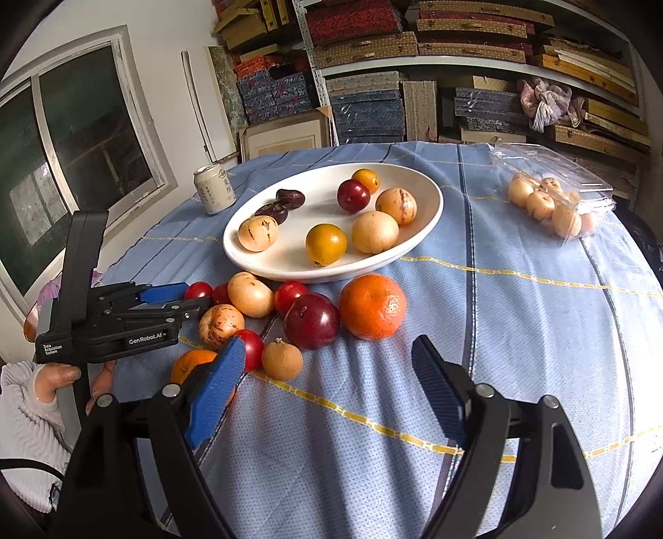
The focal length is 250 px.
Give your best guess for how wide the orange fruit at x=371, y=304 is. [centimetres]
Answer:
About 4.5 cm.
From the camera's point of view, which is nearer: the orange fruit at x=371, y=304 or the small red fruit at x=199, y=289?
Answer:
The orange fruit is in front.
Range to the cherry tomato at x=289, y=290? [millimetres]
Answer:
197 mm or so.
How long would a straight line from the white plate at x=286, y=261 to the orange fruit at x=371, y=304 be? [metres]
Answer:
Estimated: 0.126 m.
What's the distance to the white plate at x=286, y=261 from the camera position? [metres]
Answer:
About 0.259 m from the camera.
